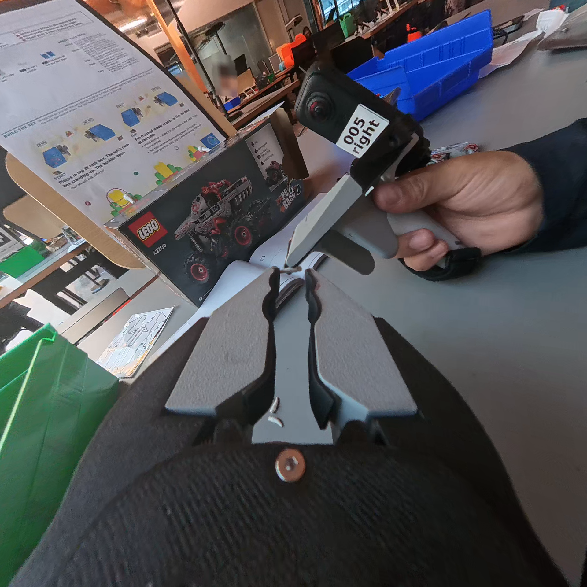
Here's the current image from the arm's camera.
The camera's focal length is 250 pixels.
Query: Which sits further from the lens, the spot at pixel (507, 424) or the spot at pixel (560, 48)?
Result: the spot at pixel (560, 48)
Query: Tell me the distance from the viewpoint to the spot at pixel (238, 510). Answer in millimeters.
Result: 44 mm
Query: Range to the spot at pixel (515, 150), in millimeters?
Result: 173 mm
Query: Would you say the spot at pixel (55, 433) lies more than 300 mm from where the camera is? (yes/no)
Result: no
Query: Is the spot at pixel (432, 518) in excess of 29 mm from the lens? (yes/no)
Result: yes
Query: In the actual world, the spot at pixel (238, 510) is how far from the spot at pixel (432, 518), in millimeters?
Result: 34 mm
